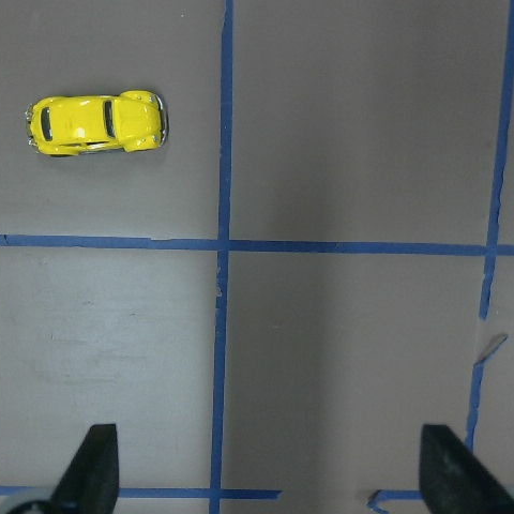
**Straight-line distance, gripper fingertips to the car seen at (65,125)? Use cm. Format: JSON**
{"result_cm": 31.6}

